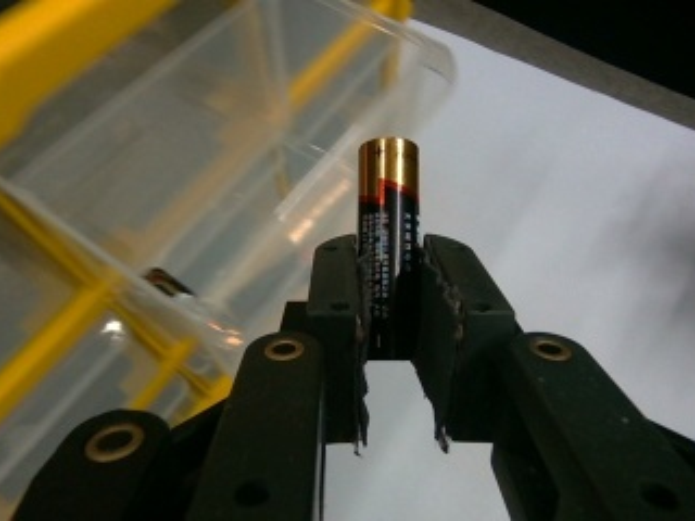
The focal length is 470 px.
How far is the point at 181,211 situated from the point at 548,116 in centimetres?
46.0

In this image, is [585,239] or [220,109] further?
[585,239]

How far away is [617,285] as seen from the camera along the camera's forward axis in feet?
1.43

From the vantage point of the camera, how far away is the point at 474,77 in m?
0.56

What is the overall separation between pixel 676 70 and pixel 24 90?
1.77 m

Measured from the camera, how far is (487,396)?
0.08 metres

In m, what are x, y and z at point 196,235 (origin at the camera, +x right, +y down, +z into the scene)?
(-0.078, -0.013, 0.242)

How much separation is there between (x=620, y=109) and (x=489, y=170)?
18.4 centimetres

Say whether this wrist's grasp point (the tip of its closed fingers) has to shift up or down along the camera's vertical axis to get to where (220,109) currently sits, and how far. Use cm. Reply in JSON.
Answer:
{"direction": "up", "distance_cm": 7.1}

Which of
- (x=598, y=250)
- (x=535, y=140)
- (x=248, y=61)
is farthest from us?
(x=535, y=140)

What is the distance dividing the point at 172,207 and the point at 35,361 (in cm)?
8.3

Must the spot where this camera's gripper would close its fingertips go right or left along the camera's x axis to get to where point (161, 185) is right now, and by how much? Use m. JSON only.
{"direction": "left", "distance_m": 0.086}

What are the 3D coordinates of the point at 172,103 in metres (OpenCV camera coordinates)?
(-0.063, -0.057, 0.170)

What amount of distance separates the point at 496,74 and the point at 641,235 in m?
0.25

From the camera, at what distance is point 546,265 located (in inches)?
17.48

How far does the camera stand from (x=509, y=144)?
0.51 meters

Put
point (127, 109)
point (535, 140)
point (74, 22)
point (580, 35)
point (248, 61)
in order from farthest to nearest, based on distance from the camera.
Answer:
point (580, 35), point (535, 140), point (248, 61), point (127, 109), point (74, 22)

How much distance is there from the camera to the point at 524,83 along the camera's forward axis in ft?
1.83

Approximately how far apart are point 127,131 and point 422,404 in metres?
0.31

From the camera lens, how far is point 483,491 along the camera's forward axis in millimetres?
353

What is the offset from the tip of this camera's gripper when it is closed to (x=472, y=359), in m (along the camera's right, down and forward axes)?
(0.010, 0.008, -0.040)

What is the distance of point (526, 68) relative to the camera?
57.1cm

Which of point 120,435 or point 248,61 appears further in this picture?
point 248,61

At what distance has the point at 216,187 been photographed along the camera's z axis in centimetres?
23.0

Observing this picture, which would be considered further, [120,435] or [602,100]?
[602,100]

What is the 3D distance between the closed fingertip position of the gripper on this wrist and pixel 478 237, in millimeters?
366

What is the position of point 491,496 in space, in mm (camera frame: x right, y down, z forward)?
(108, 177, 352)
